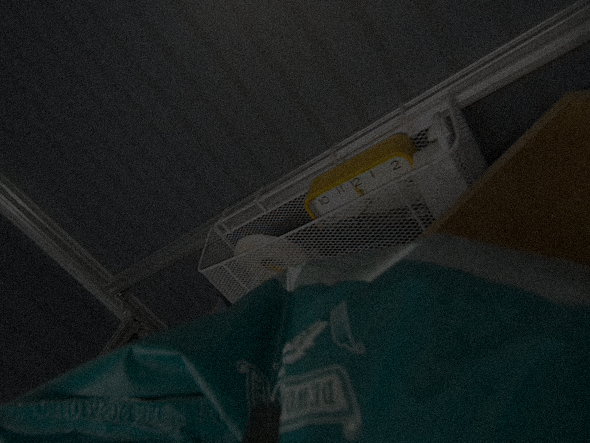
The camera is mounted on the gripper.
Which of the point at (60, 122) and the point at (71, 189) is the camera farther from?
The point at (71, 189)
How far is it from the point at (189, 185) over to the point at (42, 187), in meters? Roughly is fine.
Approx. 0.35 m
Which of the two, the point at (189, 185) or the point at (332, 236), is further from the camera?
The point at (189, 185)
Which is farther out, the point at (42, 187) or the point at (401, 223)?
The point at (42, 187)
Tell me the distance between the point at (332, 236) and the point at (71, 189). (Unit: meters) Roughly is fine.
Approx. 0.56 m
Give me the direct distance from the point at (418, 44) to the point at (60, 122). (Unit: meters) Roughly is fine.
Approx. 0.57 m
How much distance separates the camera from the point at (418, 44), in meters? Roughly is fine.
Approx. 0.39 m
